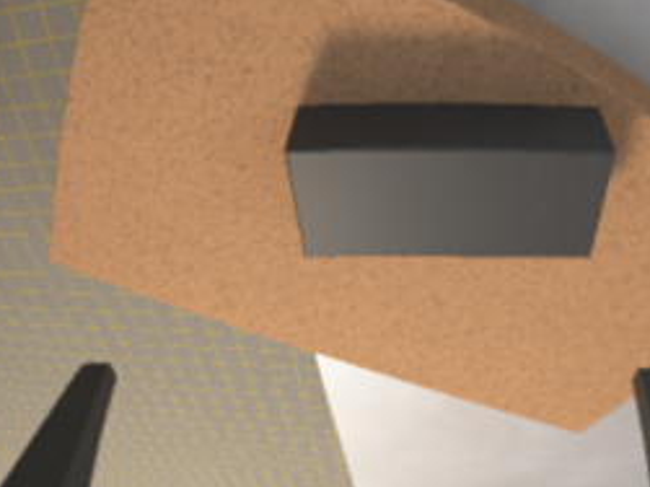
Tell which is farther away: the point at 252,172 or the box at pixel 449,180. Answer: point at 252,172
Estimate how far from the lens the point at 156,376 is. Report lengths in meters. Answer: 0.332
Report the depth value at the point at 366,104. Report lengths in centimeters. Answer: 16.7
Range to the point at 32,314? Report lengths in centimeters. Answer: 30.7
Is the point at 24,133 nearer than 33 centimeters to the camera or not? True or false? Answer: true
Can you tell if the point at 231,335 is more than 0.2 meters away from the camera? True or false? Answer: true
